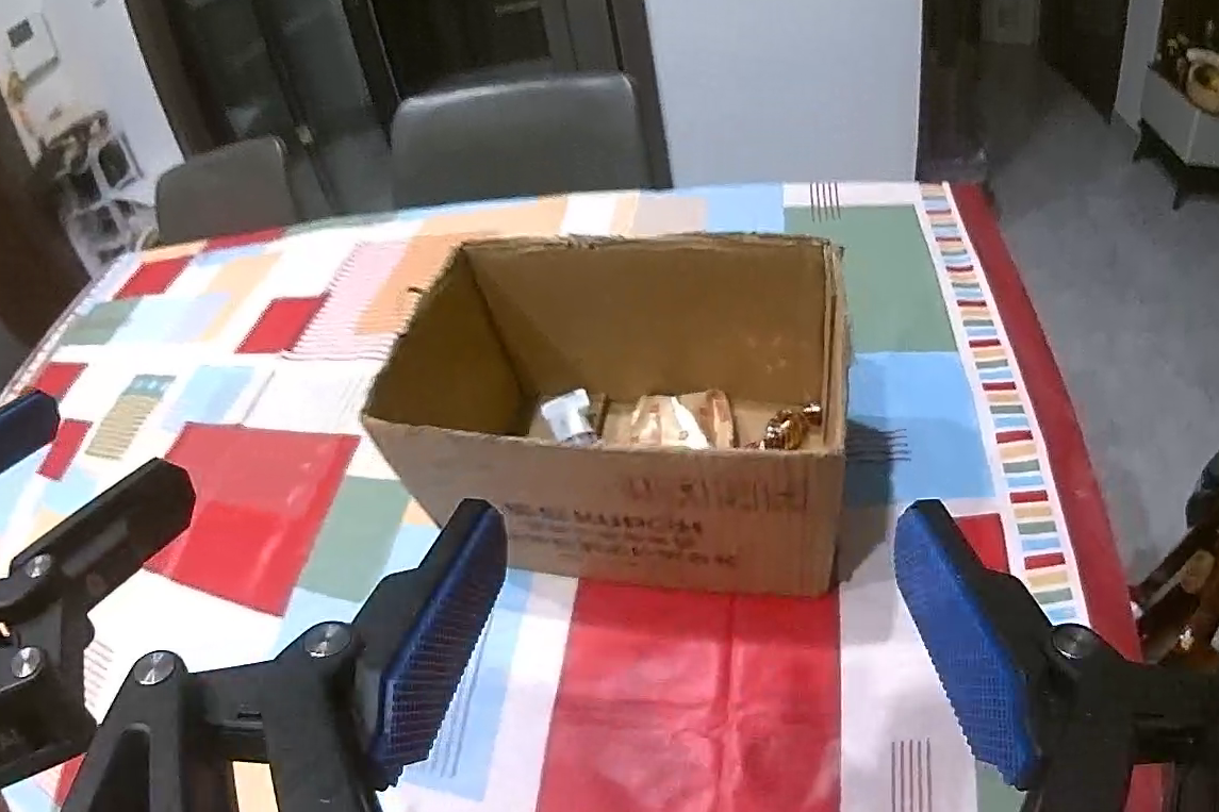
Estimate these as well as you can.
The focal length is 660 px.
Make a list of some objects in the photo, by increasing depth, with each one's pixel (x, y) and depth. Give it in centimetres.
- brown snack package: [704, 419]; 41.9 cm
- brown cardboard box: [506, 326]; 43.5 cm
- red cloth: [264, 497]; 44.5 cm
- gray chair: [571, 133]; 76.1 cm
- gray chair: [244, 186]; 82.3 cm

